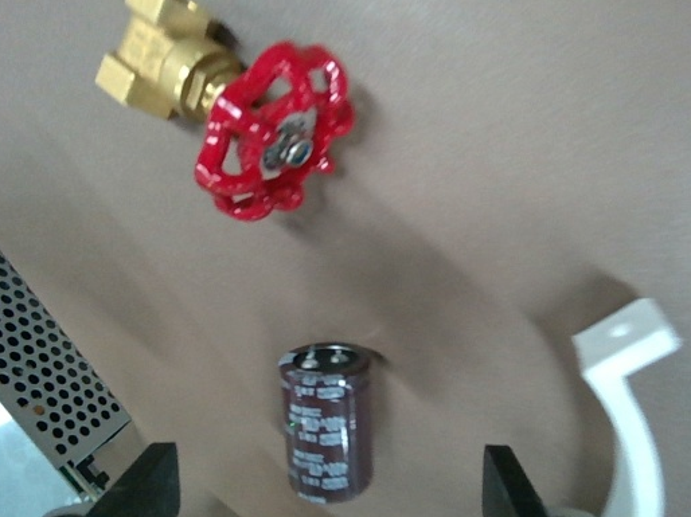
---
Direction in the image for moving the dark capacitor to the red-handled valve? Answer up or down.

Up

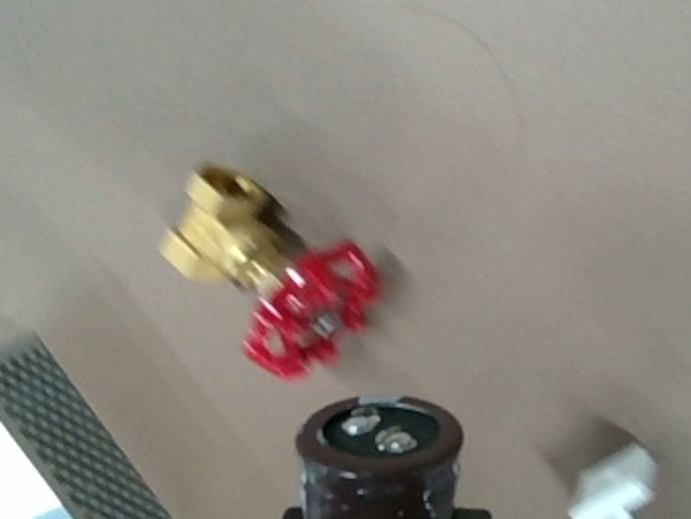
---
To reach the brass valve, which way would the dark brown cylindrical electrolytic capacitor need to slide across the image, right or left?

Left

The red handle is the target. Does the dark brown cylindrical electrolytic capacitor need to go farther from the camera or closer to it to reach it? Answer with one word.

Farther

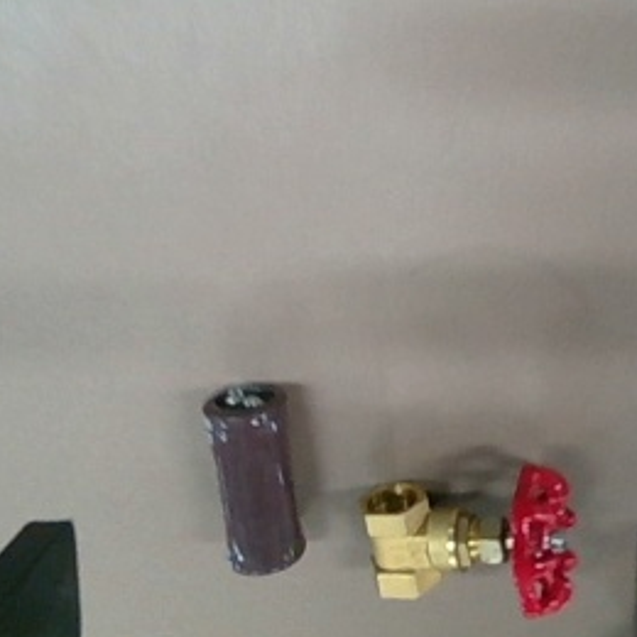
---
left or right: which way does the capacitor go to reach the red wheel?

Right

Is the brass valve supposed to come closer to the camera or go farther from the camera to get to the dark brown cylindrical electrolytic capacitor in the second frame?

Closer

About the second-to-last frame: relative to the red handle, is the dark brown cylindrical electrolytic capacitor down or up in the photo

Down

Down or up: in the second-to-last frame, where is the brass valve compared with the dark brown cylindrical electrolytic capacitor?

Up

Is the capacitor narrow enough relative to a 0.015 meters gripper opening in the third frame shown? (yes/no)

No

